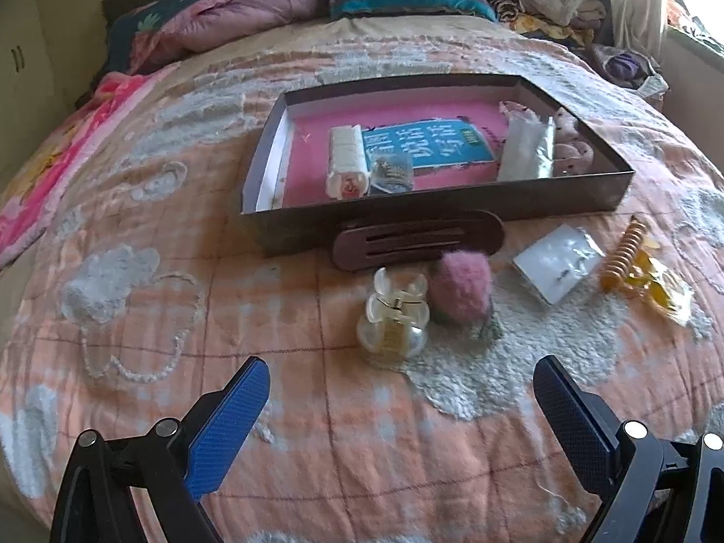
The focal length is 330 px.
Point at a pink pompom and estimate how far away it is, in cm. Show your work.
Position in the image: (459, 284)
Edge pixels: (460, 250), (460, 323)
Apparent size = 323 - 250 = 73 px
Real size ≈ 4.0 cm
Depth = focal length × real size / apparent size = 330 × 4.0 / 73 = 18.1 cm
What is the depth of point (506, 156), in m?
0.241
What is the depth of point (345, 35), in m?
0.703
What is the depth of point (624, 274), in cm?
18.2
